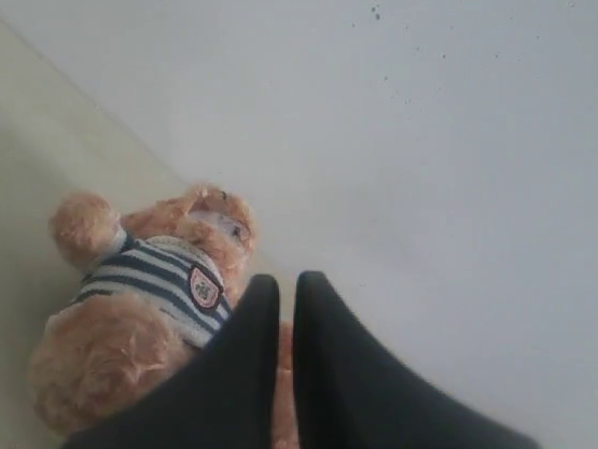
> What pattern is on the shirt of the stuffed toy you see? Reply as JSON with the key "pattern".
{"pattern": "striped"}
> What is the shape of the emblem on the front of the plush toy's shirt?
The emblem is roughly round.
> Can you tell if the spot at pixel x=352, y=263 is more than 200 cm away from the camera? Write 1 for yes and 0 for no.
0
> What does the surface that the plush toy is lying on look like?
The toy is lying on a plain, smooth, pale surface.
> Verify: the teddy bear located at x=152, y=283 has smaller depth from the camera than the spot at pixel x=126, y=223. Write 1 for yes and 0 for no.
1
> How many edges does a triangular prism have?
Nine edges
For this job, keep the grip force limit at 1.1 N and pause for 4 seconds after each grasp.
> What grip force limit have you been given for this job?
1.1 N
